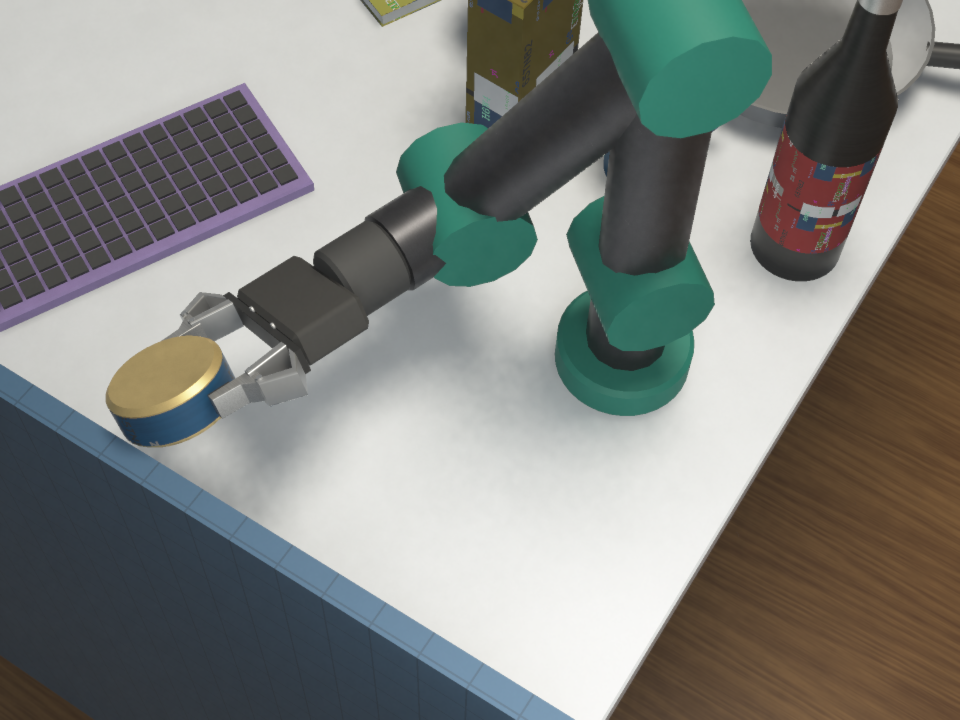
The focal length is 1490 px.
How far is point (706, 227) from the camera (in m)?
1.264
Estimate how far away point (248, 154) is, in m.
1.272
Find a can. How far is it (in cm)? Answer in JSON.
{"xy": [168, 391], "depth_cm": 99.0}
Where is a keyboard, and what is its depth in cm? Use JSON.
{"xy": [140, 200], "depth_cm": 124.4}
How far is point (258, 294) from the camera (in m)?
1.061
